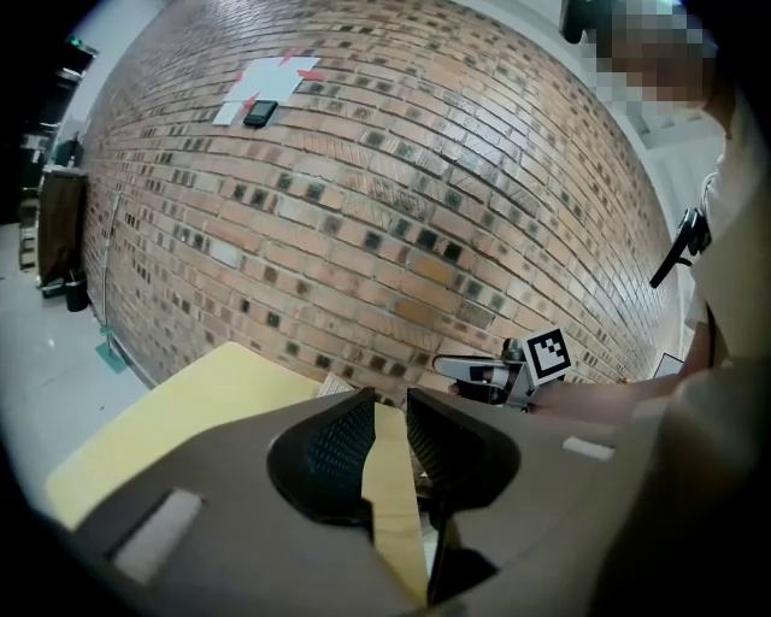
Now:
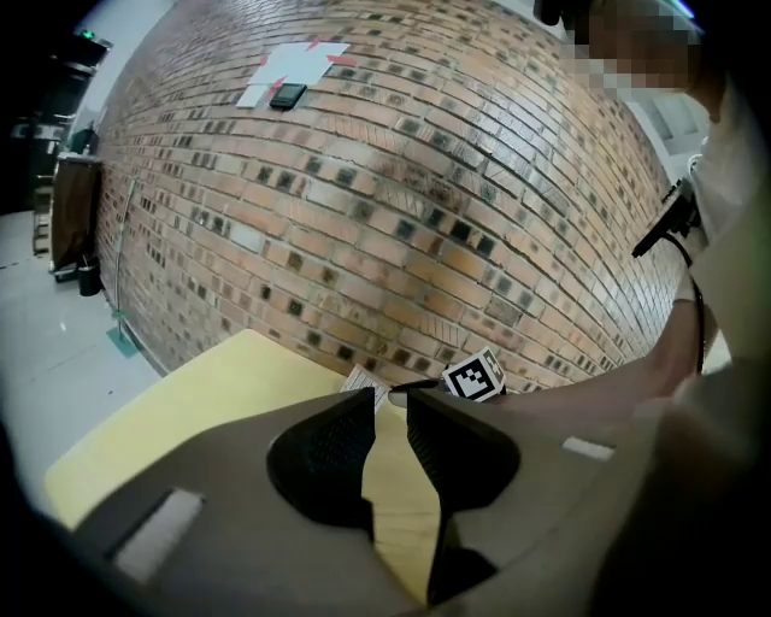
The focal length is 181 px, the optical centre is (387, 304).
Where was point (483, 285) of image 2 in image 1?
[453, 290]
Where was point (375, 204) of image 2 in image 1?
[343, 217]
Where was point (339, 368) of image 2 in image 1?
[318, 376]
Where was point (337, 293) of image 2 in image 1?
[312, 304]
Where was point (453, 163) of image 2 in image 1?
[418, 172]
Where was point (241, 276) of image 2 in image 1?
[222, 291]
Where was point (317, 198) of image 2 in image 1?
[288, 213]
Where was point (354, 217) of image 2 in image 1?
[324, 231]
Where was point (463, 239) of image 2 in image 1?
[429, 246]
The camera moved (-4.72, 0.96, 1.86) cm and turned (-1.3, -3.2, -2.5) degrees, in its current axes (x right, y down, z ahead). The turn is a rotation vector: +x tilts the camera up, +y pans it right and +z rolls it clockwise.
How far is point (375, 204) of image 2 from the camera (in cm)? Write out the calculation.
In image 1: (343, 217)
Lens distortion: too large to triangulate
Estimated depth ≈ 39.3 cm
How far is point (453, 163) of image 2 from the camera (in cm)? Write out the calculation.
In image 1: (418, 172)
Lens distortion: too large to triangulate
Estimated depth ≈ 35.8 cm
